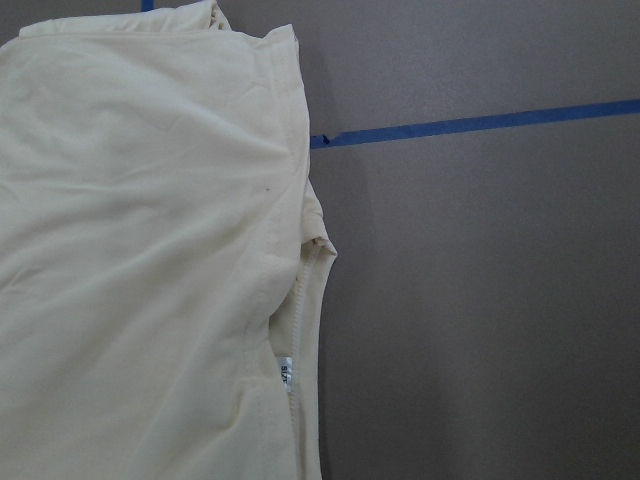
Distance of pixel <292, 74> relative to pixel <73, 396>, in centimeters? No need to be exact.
Best guess: 25 cm.
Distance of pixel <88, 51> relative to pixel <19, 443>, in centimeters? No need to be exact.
Best guess: 26 cm.
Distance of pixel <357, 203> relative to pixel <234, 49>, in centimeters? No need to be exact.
Best guess: 15 cm.
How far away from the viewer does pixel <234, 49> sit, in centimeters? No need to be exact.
34 cm or so.
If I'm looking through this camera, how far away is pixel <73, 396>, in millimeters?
It's about 266 mm away.
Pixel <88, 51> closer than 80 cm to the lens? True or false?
true
